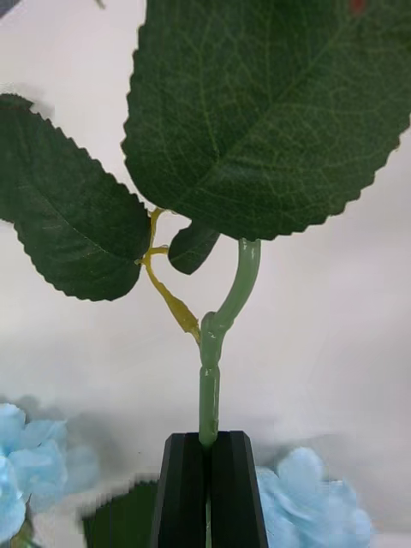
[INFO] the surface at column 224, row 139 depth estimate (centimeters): 6.5
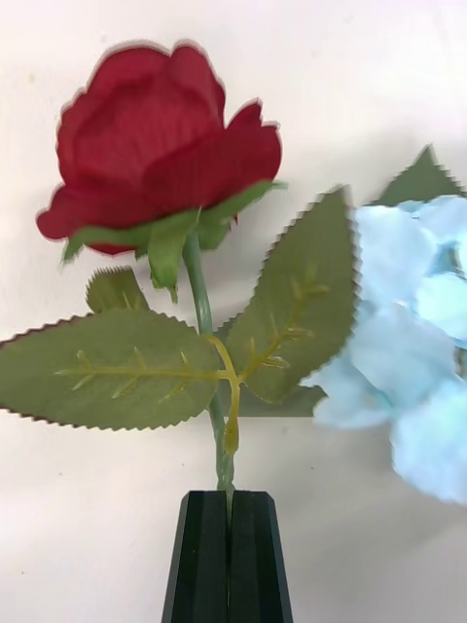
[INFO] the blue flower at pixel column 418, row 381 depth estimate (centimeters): 12.7
